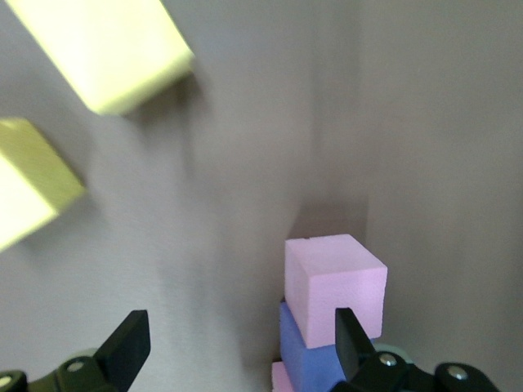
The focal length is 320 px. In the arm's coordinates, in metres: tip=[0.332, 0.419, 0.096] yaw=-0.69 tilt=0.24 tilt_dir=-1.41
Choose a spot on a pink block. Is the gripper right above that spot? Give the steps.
Pink block: at (331, 273)
Spot straight below the gripper: (226, 239)
Offset right in the picture ≈ 0.060 m
Offset up in the picture ≈ 0.001 m
Picture right, in the arm's axes = (cos(yaw), sin(yaw)) = (cos(-0.69), sin(-0.69)) = (0.771, -0.637)
Picture up, in the arm's axes = (-sin(yaw), cos(yaw)) = (0.637, 0.771)
Move = offset right × picture right + offset up × picture up = 0.060 × (0.771, -0.637) + 0.001 × (0.637, 0.771) = (0.047, -0.037) m
Goal = tip + move = (0.332, 0.419) + (0.047, -0.037) = (0.379, 0.382) m
Distance to move = √(0.047² + (-0.037)²) = 0.060 m
Lined up (within 0.02 m)? 0.060 ≥ 0.02, so no
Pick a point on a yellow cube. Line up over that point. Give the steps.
Yellow cube: at (38, 185)
Spot straight below the gripper: (226, 239)
Offset right in the picture ≈ -0.106 m
Offset up in the picture ≈ 0.062 m
Picture right, in the arm's axes = (cos(yaw), sin(yaw)) = (cos(-0.69), sin(-0.69)) = (0.771, -0.637)
Picture up, in the arm's axes = (-sin(yaw), cos(yaw)) = (0.637, 0.771)
Move = offset right × picture right + offset up × picture up = -0.106 × (0.771, -0.637) + 0.062 × (0.637, 0.771) = (-0.042, 0.115) m
Goal = tip + move = (0.332, 0.419) + (-0.042, 0.115) = (0.290, 0.534) m
Distance to move = √((-0.042)² + 0.115²) = 0.122 m
Lined up already (within 0.02 m)? 0.122 ≥ 0.02, so no
